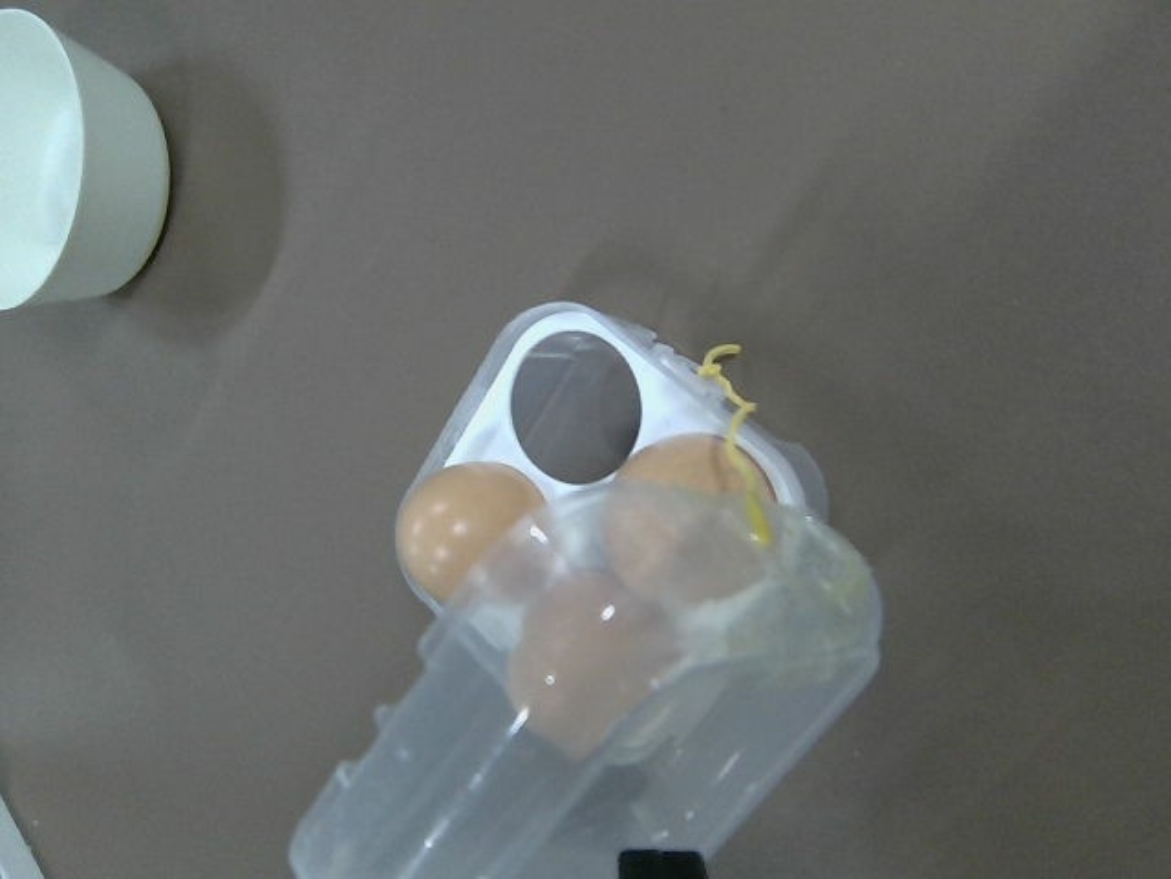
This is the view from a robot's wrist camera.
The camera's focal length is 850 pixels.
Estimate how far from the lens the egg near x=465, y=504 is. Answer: 21.9 cm.
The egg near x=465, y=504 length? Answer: 3.9 cm.
